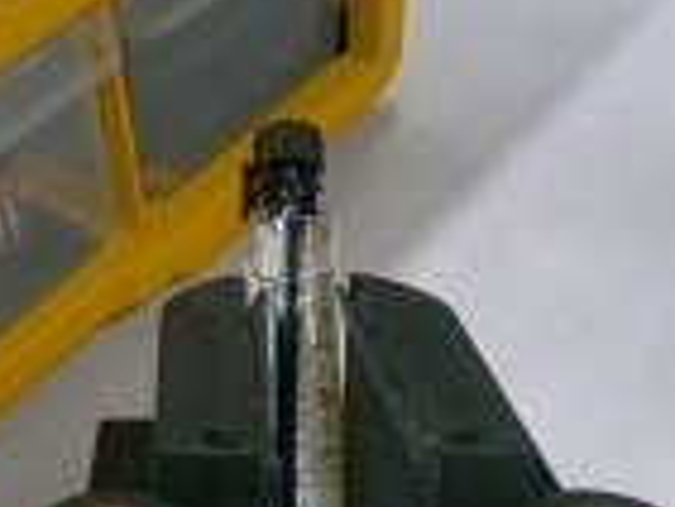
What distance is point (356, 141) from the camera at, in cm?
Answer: 39.7 cm
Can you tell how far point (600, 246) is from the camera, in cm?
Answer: 35.4 cm
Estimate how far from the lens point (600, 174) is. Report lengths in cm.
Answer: 38.1 cm
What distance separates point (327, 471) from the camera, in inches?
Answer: 3.8 in
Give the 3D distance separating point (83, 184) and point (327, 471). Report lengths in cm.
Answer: 22.4 cm
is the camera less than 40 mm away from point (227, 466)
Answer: No
